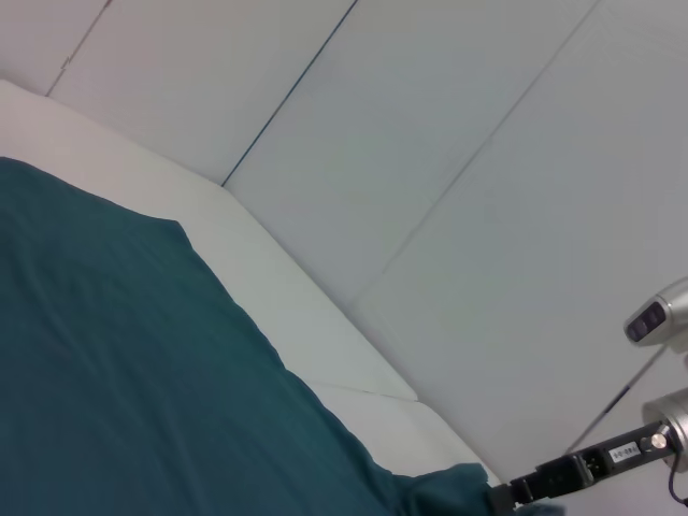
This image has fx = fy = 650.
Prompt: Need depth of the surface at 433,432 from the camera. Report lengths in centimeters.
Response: 83.4

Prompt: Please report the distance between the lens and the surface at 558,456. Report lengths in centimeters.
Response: 83.7

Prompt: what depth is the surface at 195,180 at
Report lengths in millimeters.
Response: 1101

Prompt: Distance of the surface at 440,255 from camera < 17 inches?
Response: No.

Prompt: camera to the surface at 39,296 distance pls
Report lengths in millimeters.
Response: 465

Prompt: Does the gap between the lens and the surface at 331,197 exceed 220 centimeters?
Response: No.

